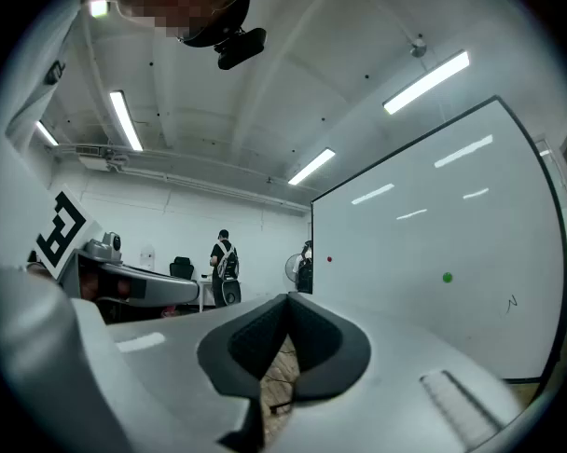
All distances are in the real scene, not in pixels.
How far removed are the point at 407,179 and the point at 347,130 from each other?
8.536 ft

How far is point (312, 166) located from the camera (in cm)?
239.4

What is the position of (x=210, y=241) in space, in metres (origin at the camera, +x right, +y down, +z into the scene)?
(-1.726, 0.370, 3.125)

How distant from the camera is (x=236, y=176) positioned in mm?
3561

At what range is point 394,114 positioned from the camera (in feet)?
5.493

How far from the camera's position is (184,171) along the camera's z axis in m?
3.003

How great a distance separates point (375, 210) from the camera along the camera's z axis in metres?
0.593

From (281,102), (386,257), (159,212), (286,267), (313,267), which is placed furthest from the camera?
(286,267)

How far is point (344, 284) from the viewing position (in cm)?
69.6

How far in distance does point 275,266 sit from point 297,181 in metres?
2.298

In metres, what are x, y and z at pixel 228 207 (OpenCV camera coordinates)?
(-1.414, -0.490, 3.508)

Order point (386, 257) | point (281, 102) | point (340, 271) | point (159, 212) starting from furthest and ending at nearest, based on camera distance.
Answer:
point (159, 212) → point (281, 102) → point (340, 271) → point (386, 257)

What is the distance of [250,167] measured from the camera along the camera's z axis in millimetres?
3834

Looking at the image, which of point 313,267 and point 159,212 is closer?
point 313,267

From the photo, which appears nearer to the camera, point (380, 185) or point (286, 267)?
point (380, 185)

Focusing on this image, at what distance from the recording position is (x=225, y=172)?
3446 millimetres

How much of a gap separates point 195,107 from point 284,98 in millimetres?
1725

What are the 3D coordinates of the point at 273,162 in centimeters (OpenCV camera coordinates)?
(-27.6, -176.4, 367.7)

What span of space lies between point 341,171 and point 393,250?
137.32 inches

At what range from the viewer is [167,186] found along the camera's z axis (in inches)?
111.08

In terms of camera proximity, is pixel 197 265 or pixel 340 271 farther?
pixel 197 265

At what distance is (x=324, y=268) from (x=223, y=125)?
10.771ft

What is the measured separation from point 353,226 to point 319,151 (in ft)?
9.584
